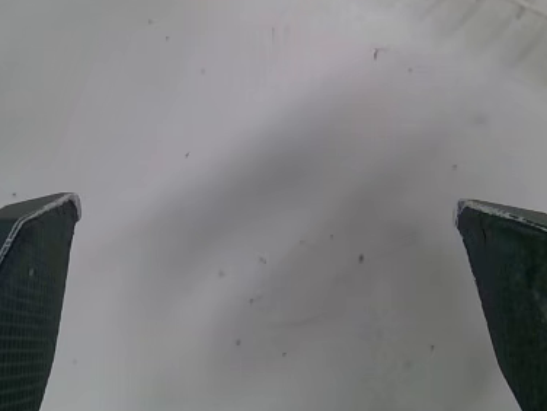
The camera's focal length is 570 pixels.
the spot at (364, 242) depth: 6.3in
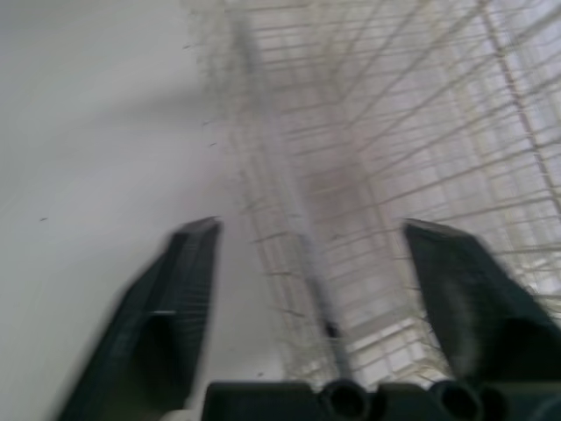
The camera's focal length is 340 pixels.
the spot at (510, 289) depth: 2.6in
